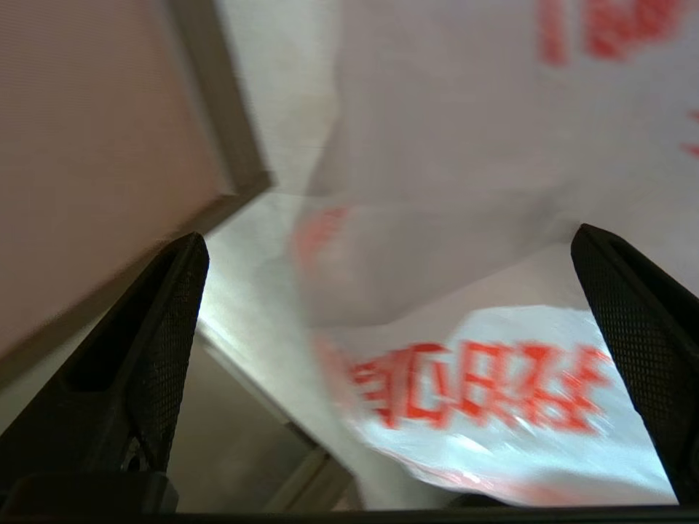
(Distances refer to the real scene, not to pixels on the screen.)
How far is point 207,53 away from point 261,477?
786 millimetres

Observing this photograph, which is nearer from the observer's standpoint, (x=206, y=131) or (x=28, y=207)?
(x=28, y=207)

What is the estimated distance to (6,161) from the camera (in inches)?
10.57

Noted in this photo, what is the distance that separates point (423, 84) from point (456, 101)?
0.022 metres

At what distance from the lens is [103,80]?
0.296 meters

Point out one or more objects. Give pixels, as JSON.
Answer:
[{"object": "new bag", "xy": [486, 394]}]

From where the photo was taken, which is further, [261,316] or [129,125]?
[261,316]

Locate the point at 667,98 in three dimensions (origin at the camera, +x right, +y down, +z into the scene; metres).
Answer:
(0.129, -0.066, 0.191)

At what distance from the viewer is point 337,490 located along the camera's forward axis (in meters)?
0.911

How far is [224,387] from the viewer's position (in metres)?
0.971

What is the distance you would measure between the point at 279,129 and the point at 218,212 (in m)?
0.088

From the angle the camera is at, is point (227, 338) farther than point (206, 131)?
Yes

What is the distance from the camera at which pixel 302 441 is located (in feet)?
3.069

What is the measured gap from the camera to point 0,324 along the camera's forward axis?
298 mm

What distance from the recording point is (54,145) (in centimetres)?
28.7

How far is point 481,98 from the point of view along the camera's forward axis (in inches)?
9.62

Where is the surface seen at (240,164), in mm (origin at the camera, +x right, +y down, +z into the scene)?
(-94, -84, 409)

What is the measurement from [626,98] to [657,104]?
0.012 meters
